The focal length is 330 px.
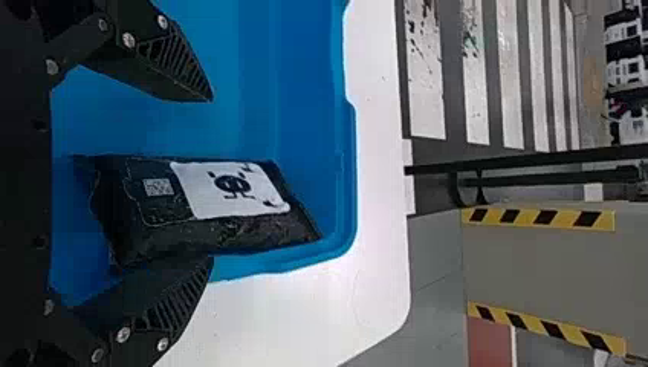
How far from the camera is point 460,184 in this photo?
2.11 meters

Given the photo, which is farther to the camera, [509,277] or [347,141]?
[509,277]

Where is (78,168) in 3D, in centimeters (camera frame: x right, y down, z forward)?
(-15.4, -0.8, 20.2)

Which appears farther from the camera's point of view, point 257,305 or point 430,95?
point 430,95

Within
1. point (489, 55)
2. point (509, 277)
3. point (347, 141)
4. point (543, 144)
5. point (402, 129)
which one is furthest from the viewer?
point (543, 144)

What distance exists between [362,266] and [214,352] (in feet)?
0.57

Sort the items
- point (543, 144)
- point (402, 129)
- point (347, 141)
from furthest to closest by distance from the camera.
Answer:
point (543, 144)
point (402, 129)
point (347, 141)

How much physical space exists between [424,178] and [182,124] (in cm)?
174.4

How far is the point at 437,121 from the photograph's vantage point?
78.38 inches

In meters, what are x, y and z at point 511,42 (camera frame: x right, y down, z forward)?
(1.606, -1.236, 2.906)

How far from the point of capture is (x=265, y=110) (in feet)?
0.96

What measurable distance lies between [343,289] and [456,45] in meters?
2.27

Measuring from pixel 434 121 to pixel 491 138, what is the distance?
838mm

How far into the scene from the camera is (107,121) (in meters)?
0.22

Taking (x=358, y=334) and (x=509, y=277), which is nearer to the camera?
(x=358, y=334)

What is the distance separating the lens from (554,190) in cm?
358.1

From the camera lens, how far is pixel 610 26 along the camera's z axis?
227.01 inches

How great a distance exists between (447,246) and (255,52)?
191.3 cm

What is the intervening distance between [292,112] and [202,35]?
96 mm

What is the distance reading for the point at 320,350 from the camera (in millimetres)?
323

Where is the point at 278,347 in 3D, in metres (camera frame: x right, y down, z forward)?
(-0.044, 0.147, 0.292)

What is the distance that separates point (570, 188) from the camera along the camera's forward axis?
13.408 feet

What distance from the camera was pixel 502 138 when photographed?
2.67 meters
